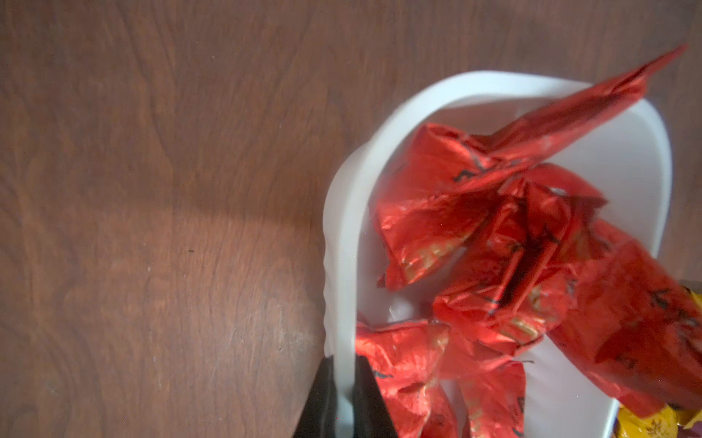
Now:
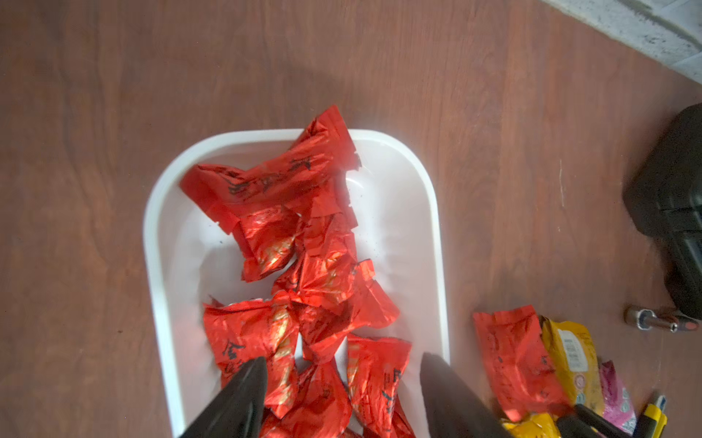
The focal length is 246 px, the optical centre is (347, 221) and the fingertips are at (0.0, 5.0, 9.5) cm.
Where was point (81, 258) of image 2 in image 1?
[143, 153]
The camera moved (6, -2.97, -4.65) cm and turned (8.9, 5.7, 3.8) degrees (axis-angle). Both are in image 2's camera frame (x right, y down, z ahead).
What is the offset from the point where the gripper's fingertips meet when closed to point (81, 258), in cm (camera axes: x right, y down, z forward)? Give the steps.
Match in image 1: (143, 153)
Lens distortion: small, but non-square pixels can throw off triangulation
Depth by eye ≈ 16.3 cm
Right of the camera ≈ -17.7 cm
Down from the camera ≈ 2.3 cm
Offset = (right, down, depth) - fingertips = (-17.7, 2.3, 16.3) - (0.0, 5.0, 9.5) = (-17.7, -2.7, 6.8) cm
Between the fingers? no
